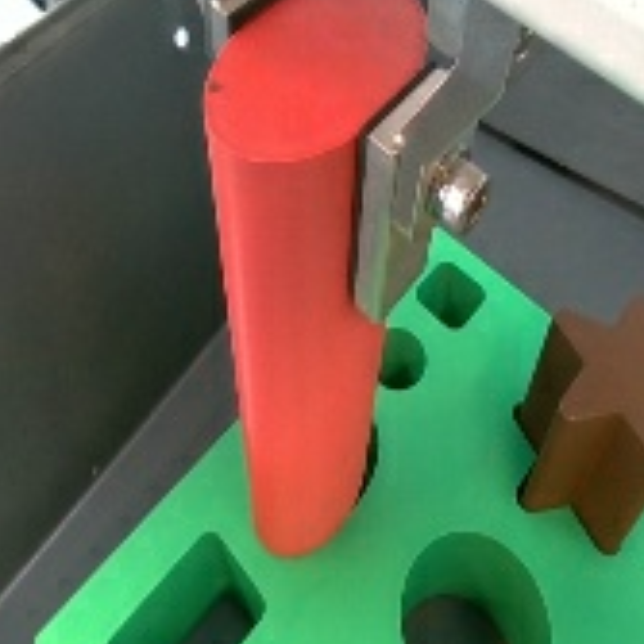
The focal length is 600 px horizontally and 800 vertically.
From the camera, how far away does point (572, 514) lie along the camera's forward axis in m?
0.235

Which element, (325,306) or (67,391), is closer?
(325,306)

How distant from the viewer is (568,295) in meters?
0.354

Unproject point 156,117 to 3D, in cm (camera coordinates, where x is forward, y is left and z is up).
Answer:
(28.5, 7.9, 7.3)

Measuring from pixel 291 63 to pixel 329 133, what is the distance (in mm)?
17

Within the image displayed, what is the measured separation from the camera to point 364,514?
0.236m

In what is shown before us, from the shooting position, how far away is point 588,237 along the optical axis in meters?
0.376

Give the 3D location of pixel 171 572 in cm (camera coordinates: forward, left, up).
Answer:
(22.8, 5.8, -7.2)

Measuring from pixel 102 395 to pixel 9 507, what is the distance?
0.184 feet

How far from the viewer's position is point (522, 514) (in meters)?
0.235

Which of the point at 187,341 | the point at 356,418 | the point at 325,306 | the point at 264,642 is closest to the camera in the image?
the point at 325,306

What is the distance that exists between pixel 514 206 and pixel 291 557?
244mm

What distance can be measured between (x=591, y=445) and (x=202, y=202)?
0.673 feet

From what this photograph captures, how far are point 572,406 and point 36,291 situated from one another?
216 mm

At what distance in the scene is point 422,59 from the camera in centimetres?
11.8

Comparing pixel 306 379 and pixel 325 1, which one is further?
pixel 306 379

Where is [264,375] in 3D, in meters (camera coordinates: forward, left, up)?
(0.154, 0.015, -0.010)

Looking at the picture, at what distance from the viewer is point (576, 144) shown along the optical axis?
0.395 meters

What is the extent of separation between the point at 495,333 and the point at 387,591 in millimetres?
106

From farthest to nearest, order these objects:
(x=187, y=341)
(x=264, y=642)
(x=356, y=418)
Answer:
1. (x=187, y=341)
2. (x=264, y=642)
3. (x=356, y=418)

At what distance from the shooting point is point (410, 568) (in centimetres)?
22.6

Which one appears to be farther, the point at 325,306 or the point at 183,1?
the point at 183,1

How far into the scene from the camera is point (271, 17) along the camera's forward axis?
0.414 ft
